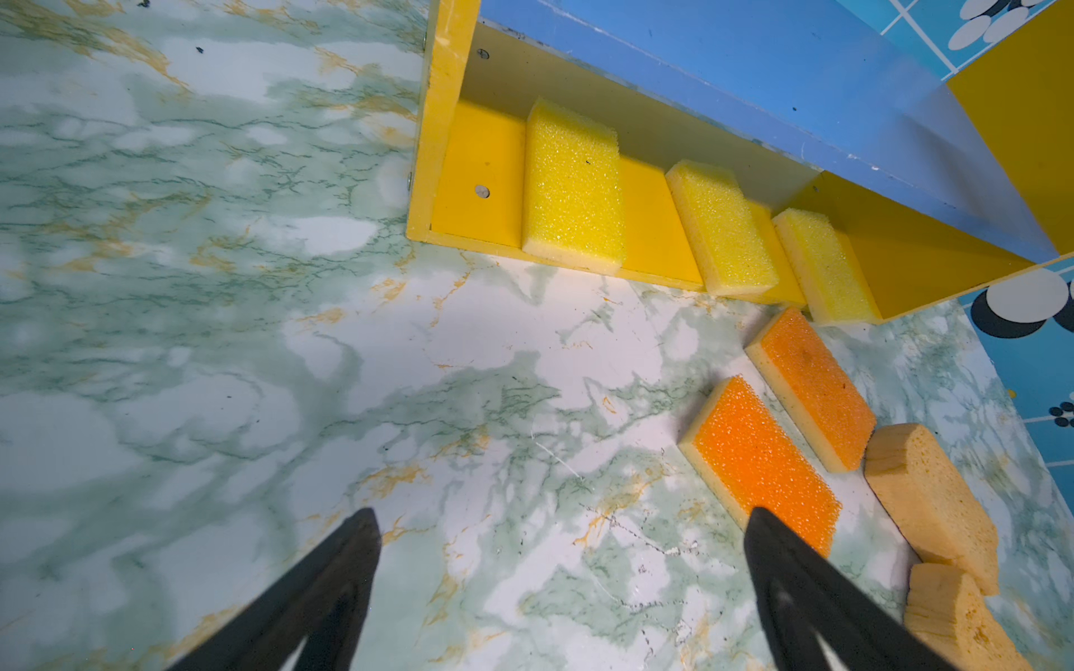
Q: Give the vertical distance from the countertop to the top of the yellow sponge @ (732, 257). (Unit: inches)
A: 1.2
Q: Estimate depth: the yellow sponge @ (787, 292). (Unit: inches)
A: 14.4
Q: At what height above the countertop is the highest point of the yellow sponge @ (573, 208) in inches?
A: 1.3
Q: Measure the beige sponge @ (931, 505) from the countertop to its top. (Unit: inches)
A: 1.3
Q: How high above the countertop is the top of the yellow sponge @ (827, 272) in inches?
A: 1.3
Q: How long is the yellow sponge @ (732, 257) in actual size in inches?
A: 4.8
